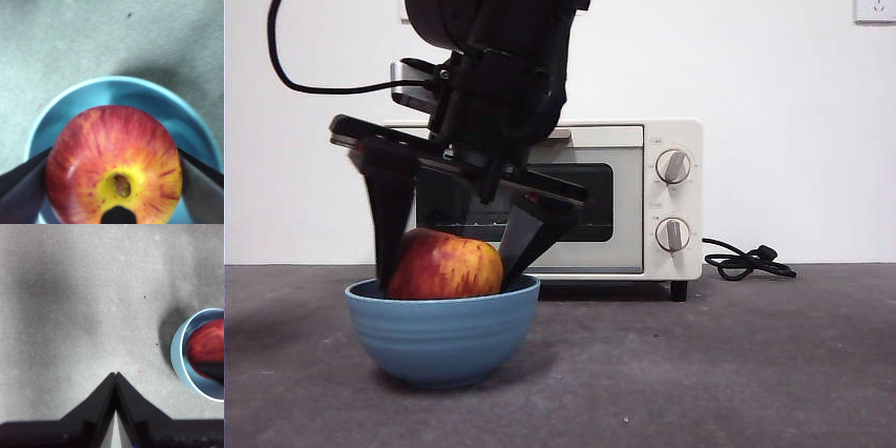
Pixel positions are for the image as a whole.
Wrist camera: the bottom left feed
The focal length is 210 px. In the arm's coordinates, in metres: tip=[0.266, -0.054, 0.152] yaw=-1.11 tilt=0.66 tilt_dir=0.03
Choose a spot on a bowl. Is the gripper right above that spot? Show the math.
Bowl: at (177, 360)
Where the gripper would land: (80, 383)
Offset right in the image ≈ 0.112 m
Offset up in the image ≈ 0.026 m
Image right, in the arm's axes = (cos(yaw), sin(yaw)) = (cos(-1.11), sin(-1.11)) = (0.445, -0.896)
Image up, in the arm's axes = (-sin(yaw), cos(yaw)) = (0.896, 0.445)
Move = offset right × image right + offset up × image up = 0.112 × (0.445, -0.896) + 0.026 × (0.896, 0.445) = (0.073, -0.089) m
Target = tip + move = (0.266, -0.054) + (0.073, -0.089) = (0.339, -0.143) m
Length of the move = √(0.073² + (-0.089)²) = 0.115 m
Lined up (within 0.02 m)? 0.115 ≥ 0.02, so no
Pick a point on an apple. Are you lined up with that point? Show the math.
Apple: at (216, 343)
Where the gripper would land: (80, 383)
Offset right in the image ≈ 0.144 m
Offset up in the image ≈ 0.042 m
Image right, in the arm's axes = (cos(yaw), sin(yaw)) = (cos(-1.11), sin(-1.11)) = (0.445, -0.896)
Image up, in the arm's axes = (-sin(yaw), cos(yaw)) = (0.896, 0.445)
Move = offset right × image right + offset up × image up = 0.144 × (0.445, -0.896) + 0.042 × (0.896, 0.445) = (0.102, -0.110) m
Target = tip + move = (0.266, -0.054) + (0.102, -0.110) = (0.368, -0.164) m
Length of the move = √(0.102² + (-0.110)²) = 0.150 m
Lined up (within 0.02 m)? 0.150 ≥ 0.02, so no
